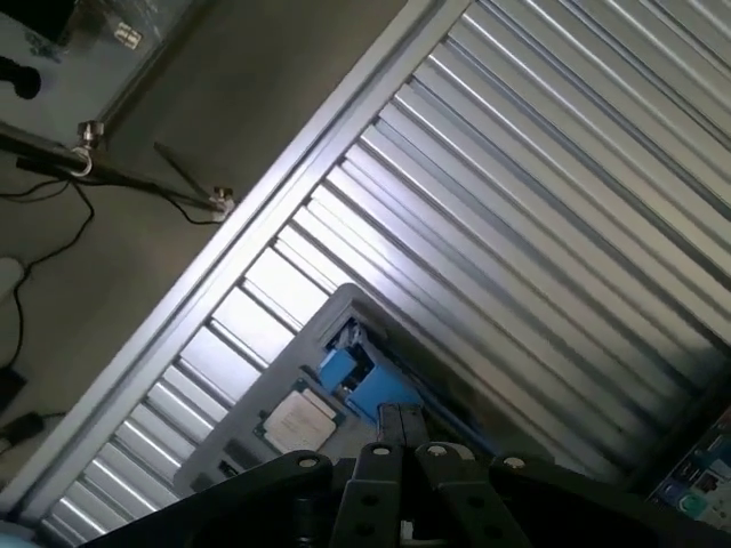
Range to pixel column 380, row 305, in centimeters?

34.2 cm

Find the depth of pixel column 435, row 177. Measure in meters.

0.340 m

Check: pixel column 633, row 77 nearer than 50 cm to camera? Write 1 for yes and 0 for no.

1

